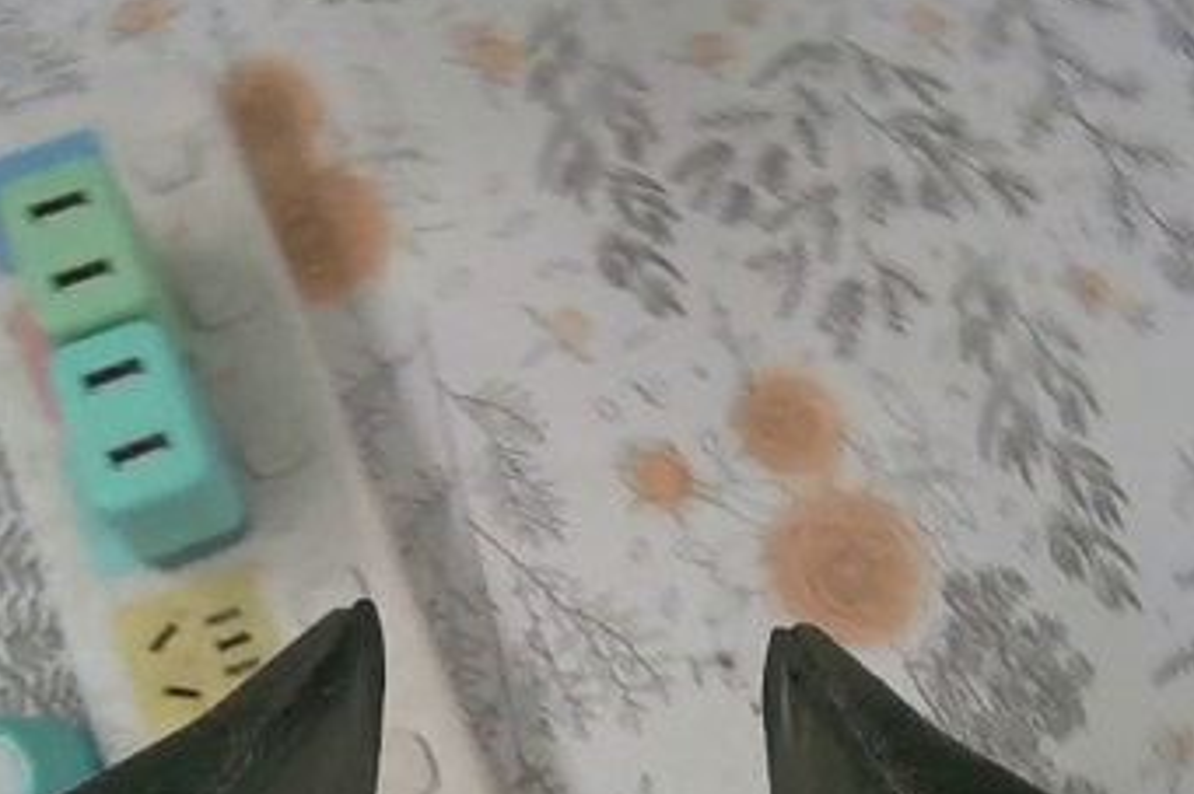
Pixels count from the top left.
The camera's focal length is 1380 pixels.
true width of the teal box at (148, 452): 1.2 in
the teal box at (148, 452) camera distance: 11.2 in
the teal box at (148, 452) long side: 2.0 in
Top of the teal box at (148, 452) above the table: 3.0 in
